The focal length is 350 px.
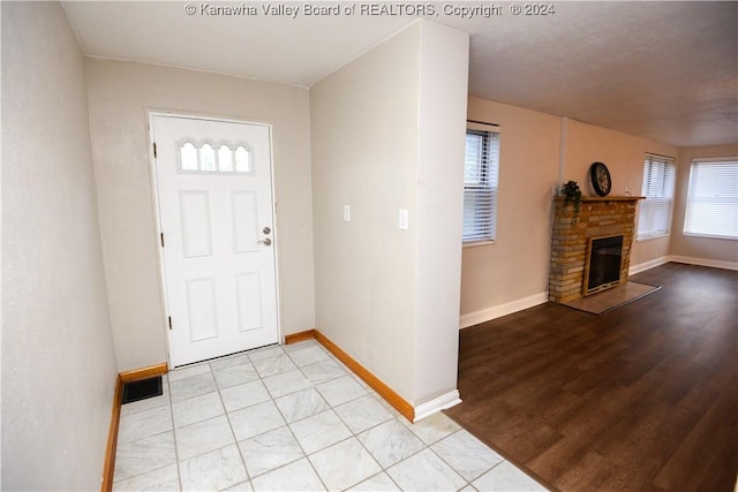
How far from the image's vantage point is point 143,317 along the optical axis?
2635 millimetres

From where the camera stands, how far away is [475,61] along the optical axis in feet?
8.16

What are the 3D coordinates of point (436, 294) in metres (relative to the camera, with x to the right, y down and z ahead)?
(0.42, 0.30, 2.17)

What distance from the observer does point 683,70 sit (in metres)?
2.61

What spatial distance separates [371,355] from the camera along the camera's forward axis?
256cm

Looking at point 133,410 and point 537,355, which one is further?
point 537,355

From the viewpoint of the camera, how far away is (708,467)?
5.95 ft

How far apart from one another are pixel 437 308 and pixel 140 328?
2.22m

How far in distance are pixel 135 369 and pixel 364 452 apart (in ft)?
6.26

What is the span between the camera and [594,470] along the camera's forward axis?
5.88ft

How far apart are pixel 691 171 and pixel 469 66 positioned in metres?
6.88

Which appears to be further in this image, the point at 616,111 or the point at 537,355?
the point at 616,111

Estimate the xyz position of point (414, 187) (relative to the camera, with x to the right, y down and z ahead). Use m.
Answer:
(0.26, -0.34, 2.01)

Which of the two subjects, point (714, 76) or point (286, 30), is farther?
point (714, 76)

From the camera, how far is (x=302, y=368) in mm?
2838

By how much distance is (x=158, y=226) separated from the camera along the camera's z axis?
103 inches

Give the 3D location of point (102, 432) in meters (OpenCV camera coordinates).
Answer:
(-1.33, 0.93, 1.72)

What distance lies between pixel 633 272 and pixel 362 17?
656 centimetres

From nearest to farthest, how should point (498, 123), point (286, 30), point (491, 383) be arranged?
point (286, 30) < point (491, 383) < point (498, 123)

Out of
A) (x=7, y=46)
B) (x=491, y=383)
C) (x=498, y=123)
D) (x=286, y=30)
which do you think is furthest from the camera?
(x=498, y=123)

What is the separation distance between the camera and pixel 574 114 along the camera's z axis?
4047 mm

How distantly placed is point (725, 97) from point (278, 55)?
410 cm

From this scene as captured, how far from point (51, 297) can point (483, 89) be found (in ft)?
10.8
